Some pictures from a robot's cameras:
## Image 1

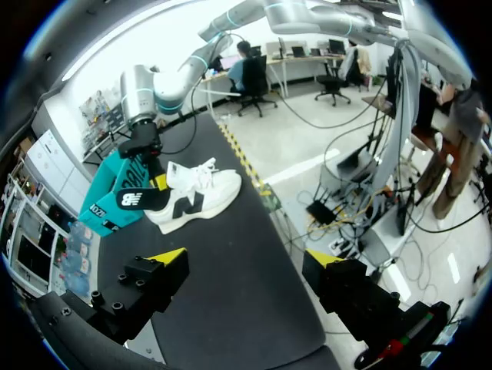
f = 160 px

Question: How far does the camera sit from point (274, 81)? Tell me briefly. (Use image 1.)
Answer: It's 2994 mm away.

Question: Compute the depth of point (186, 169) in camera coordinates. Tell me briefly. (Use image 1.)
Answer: I'd say 386 mm.

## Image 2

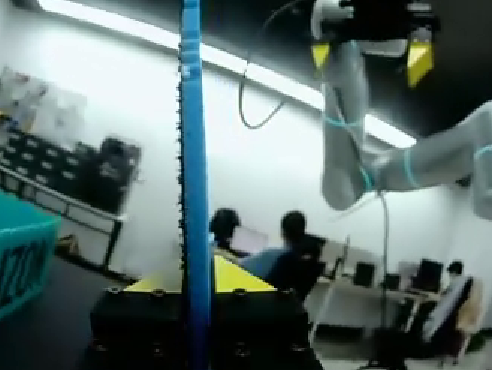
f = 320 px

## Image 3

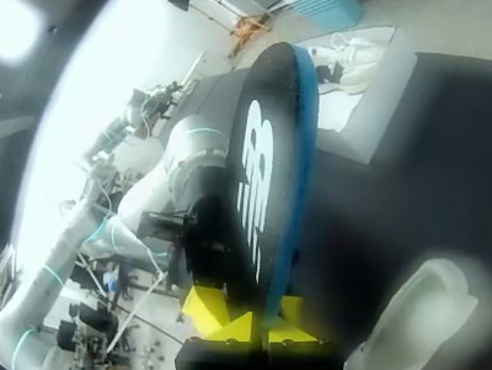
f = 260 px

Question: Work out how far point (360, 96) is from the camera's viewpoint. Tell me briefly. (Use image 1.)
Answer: Point (360, 96) sits about 2377 mm away.

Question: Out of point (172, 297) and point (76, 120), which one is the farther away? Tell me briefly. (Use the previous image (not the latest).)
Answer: Point (76, 120) is the more distant one.

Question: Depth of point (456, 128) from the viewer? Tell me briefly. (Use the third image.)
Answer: Around 316 mm.

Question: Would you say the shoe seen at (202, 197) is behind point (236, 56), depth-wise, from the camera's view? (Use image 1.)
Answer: no

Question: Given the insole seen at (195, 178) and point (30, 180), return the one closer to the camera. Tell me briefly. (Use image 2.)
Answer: The insole seen at (195, 178) is closer to the camera.

